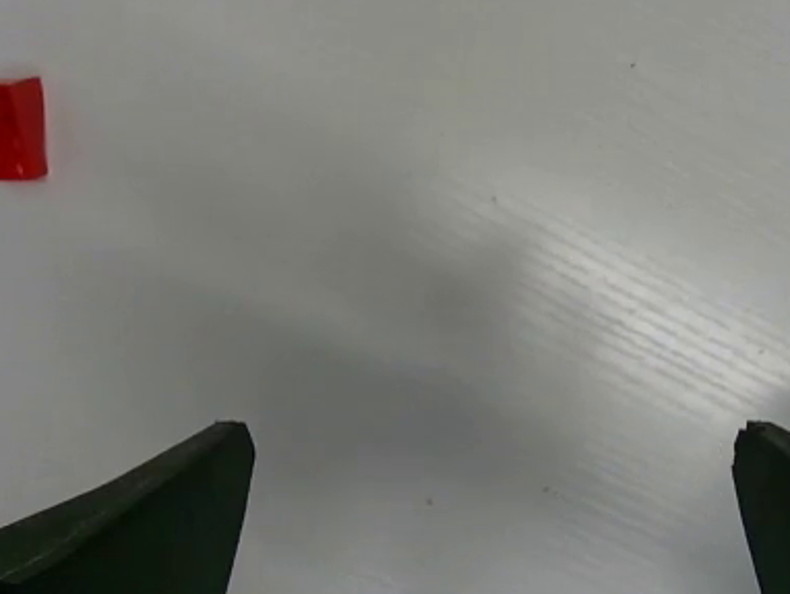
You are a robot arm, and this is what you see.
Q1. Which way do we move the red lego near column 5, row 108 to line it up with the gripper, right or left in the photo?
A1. right

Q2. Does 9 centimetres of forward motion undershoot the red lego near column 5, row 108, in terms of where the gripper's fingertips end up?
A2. yes

